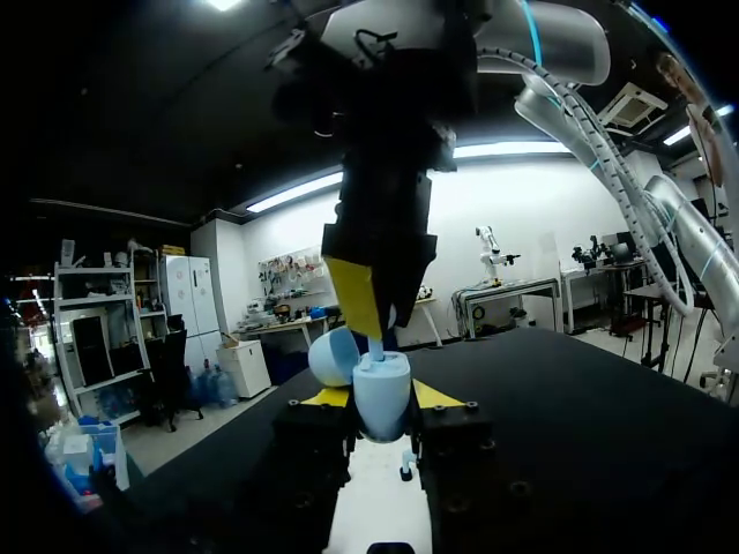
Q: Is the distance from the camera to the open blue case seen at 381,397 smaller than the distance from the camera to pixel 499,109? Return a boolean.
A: true
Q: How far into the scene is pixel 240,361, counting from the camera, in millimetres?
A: Depth: 2196 mm.
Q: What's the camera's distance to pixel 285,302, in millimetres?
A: Close to 3404 mm.
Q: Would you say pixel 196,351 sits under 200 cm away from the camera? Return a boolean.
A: false
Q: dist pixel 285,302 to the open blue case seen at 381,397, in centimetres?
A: Somewhere around 363.6 cm.
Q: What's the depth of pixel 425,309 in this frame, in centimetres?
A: Close to 273.0 cm.
